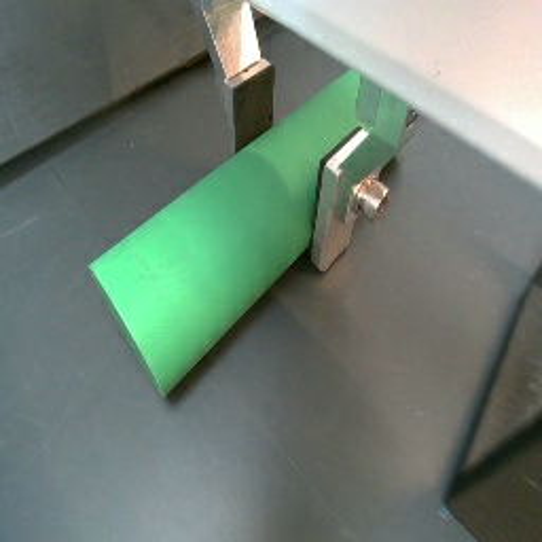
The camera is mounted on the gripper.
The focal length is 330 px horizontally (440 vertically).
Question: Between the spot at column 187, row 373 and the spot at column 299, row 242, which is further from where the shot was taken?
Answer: The spot at column 299, row 242

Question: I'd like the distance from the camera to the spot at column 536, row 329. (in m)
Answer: 0.118 m

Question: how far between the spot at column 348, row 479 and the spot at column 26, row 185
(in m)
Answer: 0.180 m

